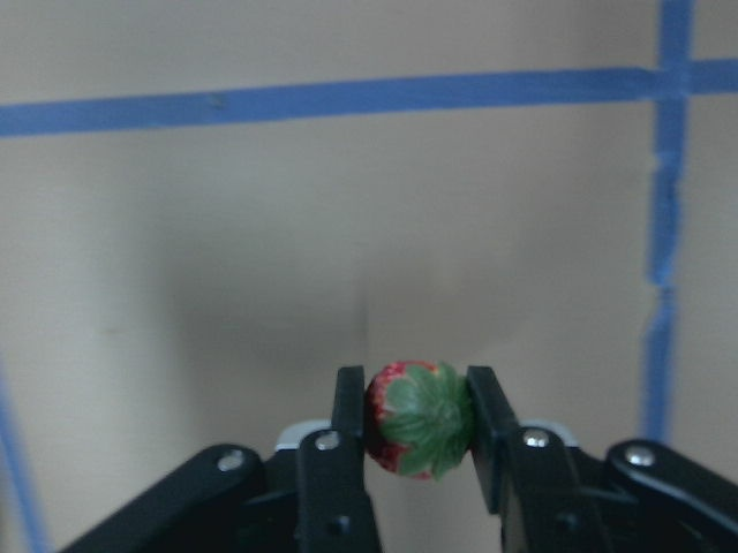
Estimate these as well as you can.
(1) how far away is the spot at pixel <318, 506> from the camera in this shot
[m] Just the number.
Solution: 0.087
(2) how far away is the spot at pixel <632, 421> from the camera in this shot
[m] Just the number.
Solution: 0.185
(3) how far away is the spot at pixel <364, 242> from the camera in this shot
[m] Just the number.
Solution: 0.167
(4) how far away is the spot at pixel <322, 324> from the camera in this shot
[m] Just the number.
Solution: 0.173
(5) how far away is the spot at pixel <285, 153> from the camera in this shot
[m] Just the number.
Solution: 0.161
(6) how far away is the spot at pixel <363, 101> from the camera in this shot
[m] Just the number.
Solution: 0.160
